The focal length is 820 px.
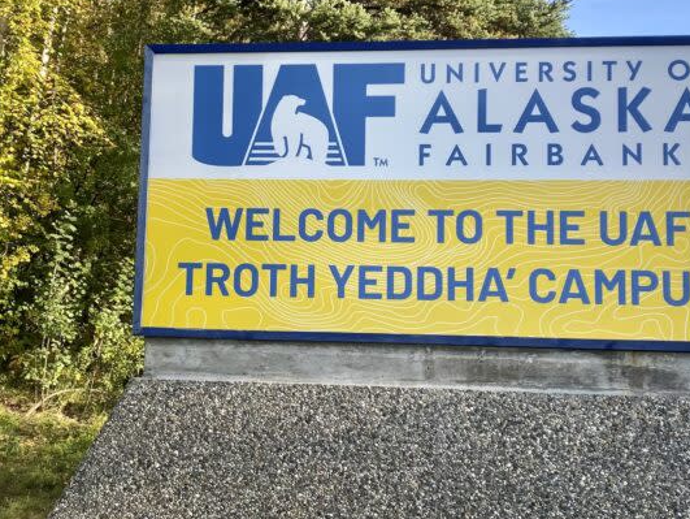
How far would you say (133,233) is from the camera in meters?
12.3

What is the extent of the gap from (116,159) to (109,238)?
48.4 inches

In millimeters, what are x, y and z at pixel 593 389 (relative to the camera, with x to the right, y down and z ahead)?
(1259, 659, 4365)

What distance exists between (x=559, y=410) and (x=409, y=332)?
83 centimetres

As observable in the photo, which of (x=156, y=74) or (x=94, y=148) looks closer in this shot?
(x=156, y=74)

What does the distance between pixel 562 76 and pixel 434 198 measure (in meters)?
0.96

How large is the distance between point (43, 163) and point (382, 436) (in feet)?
27.3

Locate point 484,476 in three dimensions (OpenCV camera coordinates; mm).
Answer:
(675, 1066, 4178)

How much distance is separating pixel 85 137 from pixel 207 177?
7.42 m

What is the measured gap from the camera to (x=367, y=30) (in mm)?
11388

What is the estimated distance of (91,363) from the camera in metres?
11.1

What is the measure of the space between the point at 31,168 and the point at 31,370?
9.05 feet

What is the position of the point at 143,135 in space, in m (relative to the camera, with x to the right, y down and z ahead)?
(-1.16, -0.71, 4.58)

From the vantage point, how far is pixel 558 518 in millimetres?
4093

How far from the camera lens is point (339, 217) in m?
4.50

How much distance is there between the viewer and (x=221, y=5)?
38.7ft

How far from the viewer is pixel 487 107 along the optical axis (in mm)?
4528

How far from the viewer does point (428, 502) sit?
4143 millimetres

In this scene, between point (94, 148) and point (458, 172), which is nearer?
point (458, 172)

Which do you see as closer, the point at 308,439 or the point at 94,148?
the point at 308,439

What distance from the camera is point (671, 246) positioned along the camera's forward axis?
4.42 meters
